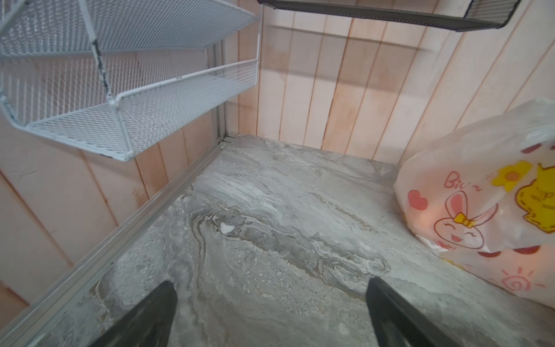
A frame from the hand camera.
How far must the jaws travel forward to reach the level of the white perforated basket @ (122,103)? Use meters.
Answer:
0.080m
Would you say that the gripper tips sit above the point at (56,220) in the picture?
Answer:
no
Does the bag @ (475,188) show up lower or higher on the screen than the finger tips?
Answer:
higher
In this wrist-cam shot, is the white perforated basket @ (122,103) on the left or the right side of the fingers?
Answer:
left
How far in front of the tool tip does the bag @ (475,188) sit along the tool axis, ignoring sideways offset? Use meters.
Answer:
0.137m
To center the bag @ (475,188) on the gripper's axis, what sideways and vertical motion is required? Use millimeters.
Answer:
241mm to the right / 27mm down
